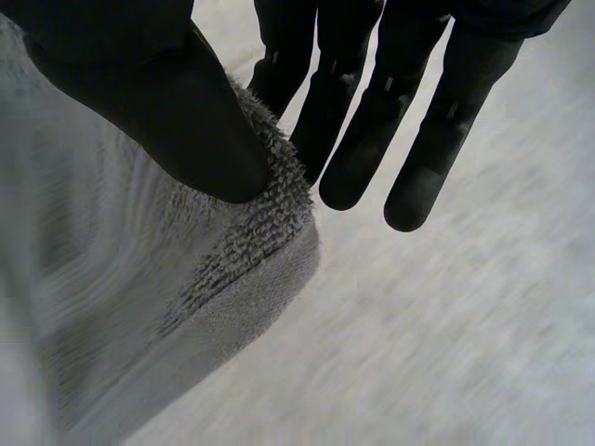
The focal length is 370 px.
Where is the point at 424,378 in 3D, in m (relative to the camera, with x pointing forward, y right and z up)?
(0.574, 0.205, -0.250)

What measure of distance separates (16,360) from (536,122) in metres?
1.006

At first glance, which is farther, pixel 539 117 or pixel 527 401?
pixel 539 117

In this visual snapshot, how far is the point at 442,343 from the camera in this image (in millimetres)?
596

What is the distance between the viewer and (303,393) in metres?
0.530

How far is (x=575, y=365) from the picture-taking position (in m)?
0.637

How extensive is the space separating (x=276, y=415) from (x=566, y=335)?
1.751 ft

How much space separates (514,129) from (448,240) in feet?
1.011

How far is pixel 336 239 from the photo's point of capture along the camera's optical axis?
60.4 centimetres

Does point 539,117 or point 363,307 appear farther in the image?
point 539,117

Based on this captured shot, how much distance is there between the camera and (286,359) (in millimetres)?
538

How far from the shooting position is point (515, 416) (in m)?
0.589

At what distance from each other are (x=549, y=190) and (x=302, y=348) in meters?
0.592

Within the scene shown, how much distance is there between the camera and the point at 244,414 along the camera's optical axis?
0.505 m

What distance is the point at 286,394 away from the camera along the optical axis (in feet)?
1.722

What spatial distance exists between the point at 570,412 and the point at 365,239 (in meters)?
0.451

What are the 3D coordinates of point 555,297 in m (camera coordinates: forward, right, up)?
(0.665, 0.479, -0.143)

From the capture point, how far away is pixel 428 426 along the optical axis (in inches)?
21.86

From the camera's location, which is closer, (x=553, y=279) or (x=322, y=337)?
(x=322, y=337)

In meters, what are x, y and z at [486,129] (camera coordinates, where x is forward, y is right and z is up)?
(0.739, 0.390, 0.184)

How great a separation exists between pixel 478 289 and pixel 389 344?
0.197 m
